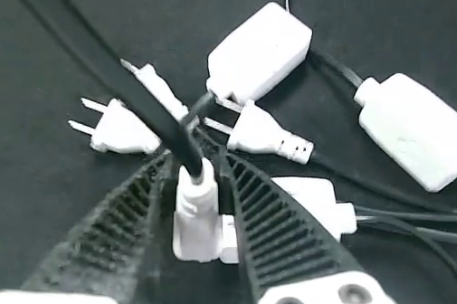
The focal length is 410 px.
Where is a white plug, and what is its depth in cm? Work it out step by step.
Position in the image: (257, 55)
Edge pixels: (214, 93), (298, 19)
Apparent span = √((298 - 214)² + (93 - 19)²) = 112 px
True span ≈ 5.7 cm
Distance from the camera = focal length · true span / apparent span = 410 · 5.7 / 112 = 20.9 cm
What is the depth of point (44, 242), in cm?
18.0
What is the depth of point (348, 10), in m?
0.233
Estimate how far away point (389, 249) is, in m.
0.176
